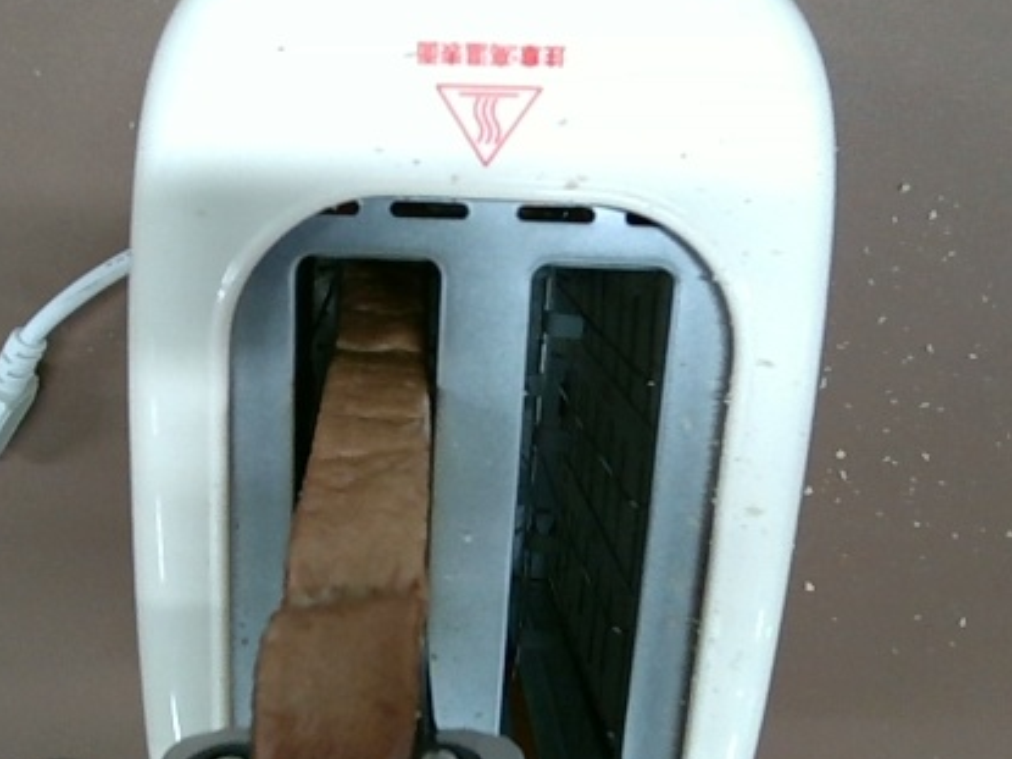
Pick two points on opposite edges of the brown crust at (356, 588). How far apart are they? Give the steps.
Real size ≈ 1.8 cm
Edges: (283, 584), (424, 592)
Size in the image = sqrt((424 - 283)^2 + (592 - 584)^2) = 141 px
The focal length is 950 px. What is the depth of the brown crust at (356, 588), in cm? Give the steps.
Distance = focal length * real size / size in the image = 950 * 1.8 / 141 = 12.1 cm
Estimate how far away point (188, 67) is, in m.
0.153
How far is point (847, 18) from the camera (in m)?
0.309
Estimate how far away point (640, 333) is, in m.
0.179
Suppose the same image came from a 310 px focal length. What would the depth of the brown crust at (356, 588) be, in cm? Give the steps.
Distance = focal length * real size / size in the image = 310 * 1.8 / 141 = 4.0 cm
